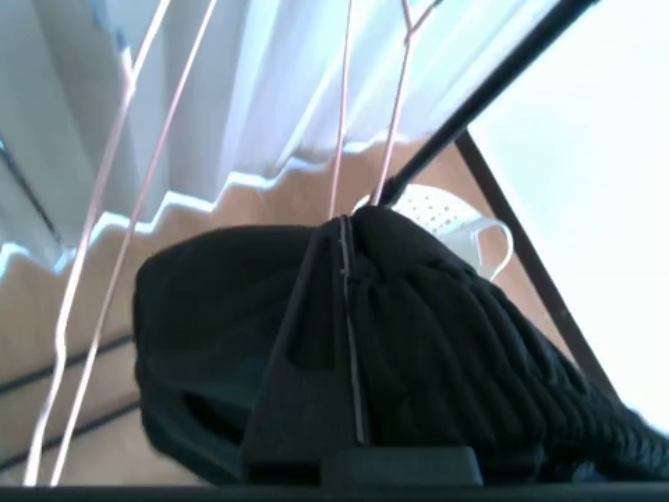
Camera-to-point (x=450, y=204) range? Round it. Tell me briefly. 132 centimeters, roughly.
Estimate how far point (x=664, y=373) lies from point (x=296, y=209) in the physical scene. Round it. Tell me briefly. I get 125 centimeters.
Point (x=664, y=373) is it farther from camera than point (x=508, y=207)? no
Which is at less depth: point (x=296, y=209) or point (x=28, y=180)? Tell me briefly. I'd say point (x=28, y=180).
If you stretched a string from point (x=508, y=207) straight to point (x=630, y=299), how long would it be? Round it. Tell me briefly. Just about 50 centimeters.
